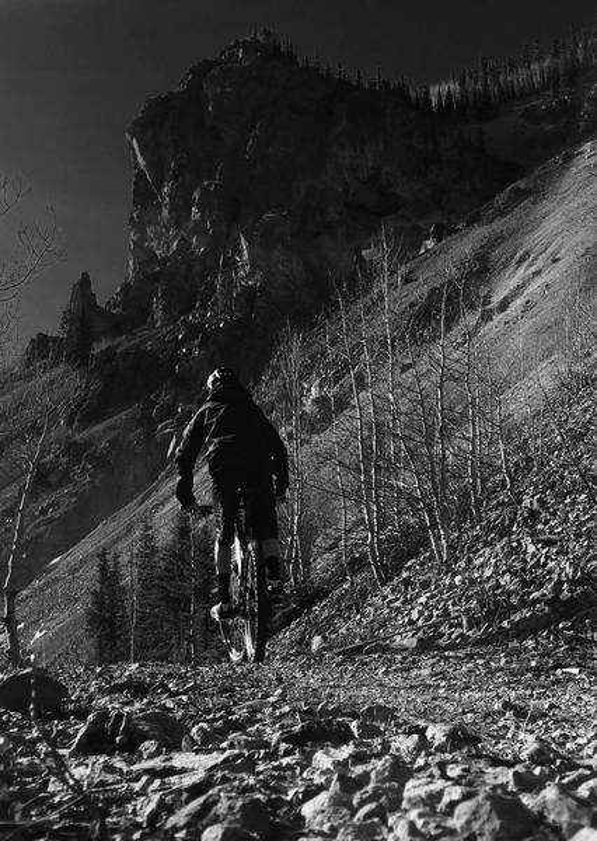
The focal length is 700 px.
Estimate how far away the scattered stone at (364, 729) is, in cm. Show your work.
Edge pixels: (350, 727), (382, 731)
Physical size ~ 12.7 cm
Size in the image = sqrt((382 - 350)**2 + (731 - 727)**2) = 32 px
Depth = focal length * physical size / size in the image = 700 * 12.7 / 32 = 277.8 cm
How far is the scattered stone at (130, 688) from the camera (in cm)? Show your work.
Edge pixels: (107, 686), (149, 688)
Physical size ~ 29.6 cm
Size in the image = sqrt((149 - 107)**2 + (688 - 686)**2) = 42 px
Depth = focal length * physical size / size in the image = 700 * 29.6 / 42 = 493.3 cm
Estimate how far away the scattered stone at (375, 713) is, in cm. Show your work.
Edge pixels: (360, 711), (394, 715)
Physical size ~ 15.5 cm
Size in the image = sqrt((394 - 360)**2 + (715 - 711)**2) = 34 px
Depth = focal length * physical size / size in the image = 700 * 15.5 / 34 = 319.1 cm
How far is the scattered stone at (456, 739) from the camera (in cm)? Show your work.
Edge pixels: (426, 737), (479, 738)
Physical size ~ 19.2 cm
Size in the image = sqrt((479 - 426)**2 + (738 - 737)**2) = 53 px
Depth = focal length * physical size / size in the image = 700 * 19.2 / 53 = 253.6 cm
